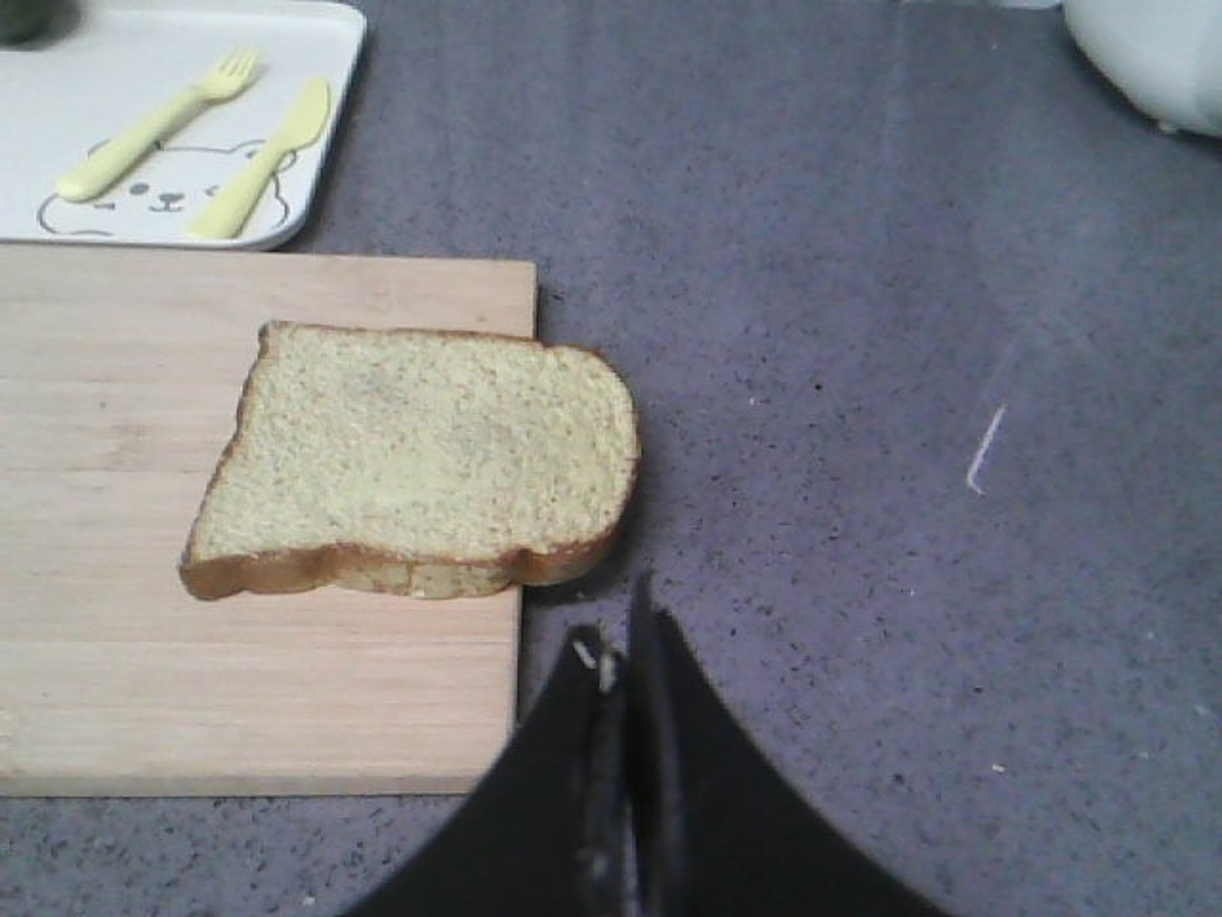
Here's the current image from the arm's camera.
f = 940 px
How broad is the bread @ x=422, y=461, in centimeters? 14.1 centimeters, roughly.
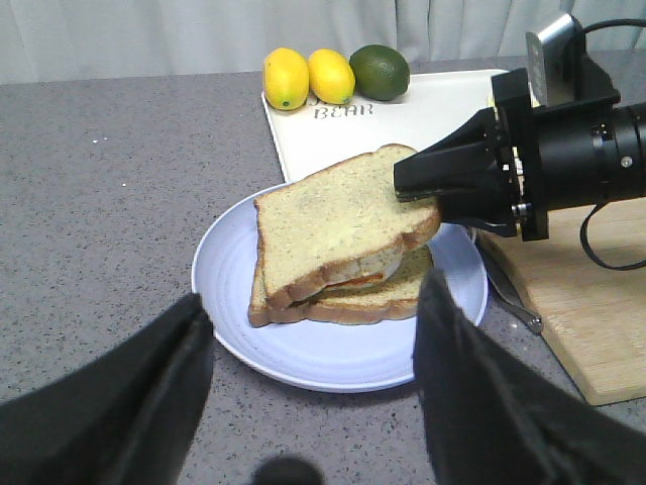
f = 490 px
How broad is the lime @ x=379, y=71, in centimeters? 7.0 centimeters, roughly.
